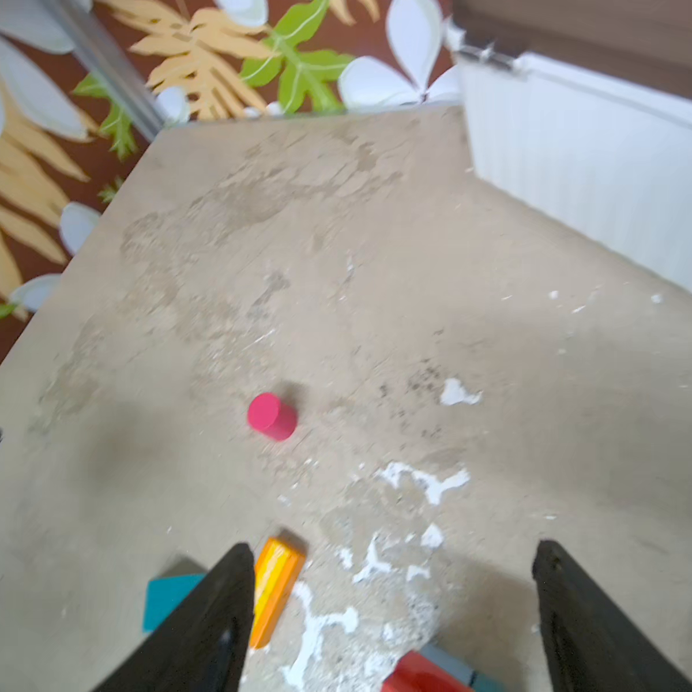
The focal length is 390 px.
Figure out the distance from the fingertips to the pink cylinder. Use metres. Looks like 0.232 metres.
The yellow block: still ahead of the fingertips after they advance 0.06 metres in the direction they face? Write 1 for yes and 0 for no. 1
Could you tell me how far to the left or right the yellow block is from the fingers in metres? Around 0.076 metres to the left.
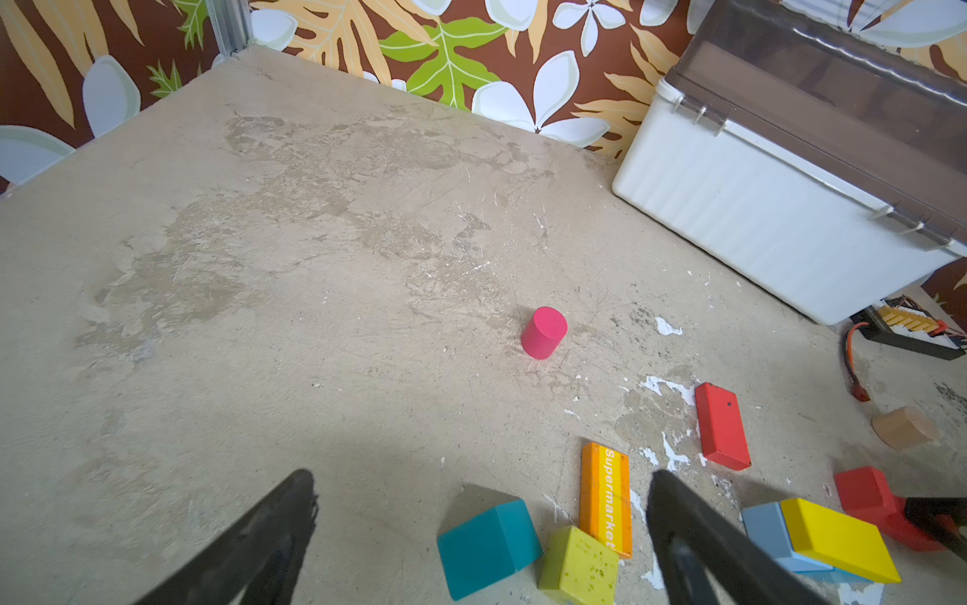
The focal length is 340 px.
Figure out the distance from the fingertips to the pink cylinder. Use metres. Looks like 0.182 metres.
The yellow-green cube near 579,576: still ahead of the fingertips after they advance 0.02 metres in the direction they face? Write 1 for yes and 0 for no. 1
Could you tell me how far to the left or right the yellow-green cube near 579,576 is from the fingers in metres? Around 0.052 metres to the right.
